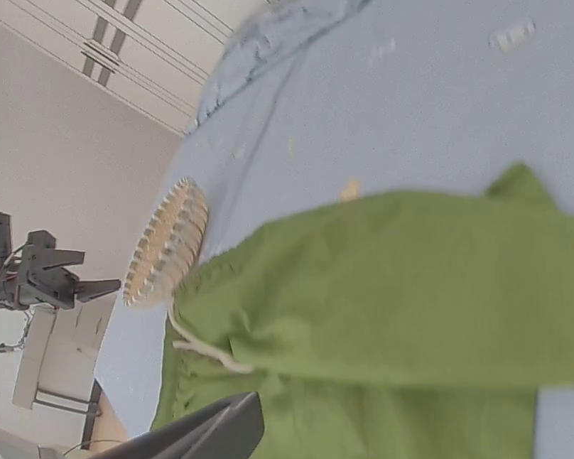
What's the camera depth reading for the point at <558, 99>? 22.4 cm
Give me the depth of the point at <285, 88>. 76.3 cm
Can you tell me which is farther away, the point at <365, 273> or the point at <425, 53>? The point at <425, 53>
Work out how far the point at <365, 273> is from the point at <285, 88>. 58.4 cm
Please estimate how far the point at <246, 369> lies from the point at <420, 96>. 35.3 cm
